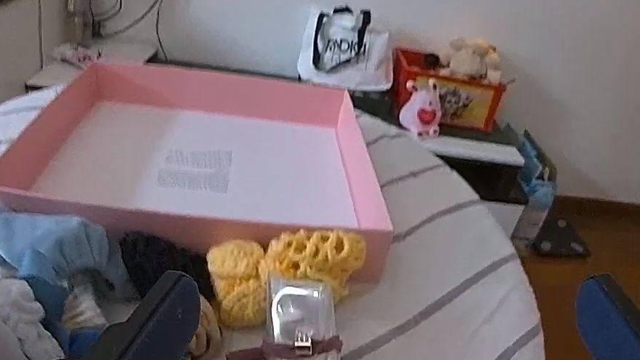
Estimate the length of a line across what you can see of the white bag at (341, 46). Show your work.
Actual span ≈ 26.6 cm
Edge pixels: (303, 39), (391, 56)
Span in the image = sqrt((391 - 303)^2 + (56 - 39)^2) = 90 px
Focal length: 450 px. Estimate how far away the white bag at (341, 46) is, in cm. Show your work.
Depth = focal length * actual span / span in the image = 450 * 26.6 / 90 = 133.0 cm
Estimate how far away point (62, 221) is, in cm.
19.4
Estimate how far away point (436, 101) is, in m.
1.274
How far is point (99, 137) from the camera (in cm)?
35.3
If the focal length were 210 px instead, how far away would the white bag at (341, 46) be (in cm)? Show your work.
Depth = focal length * actual span / span in the image = 210 * 26.6 / 90 = 62.1 cm
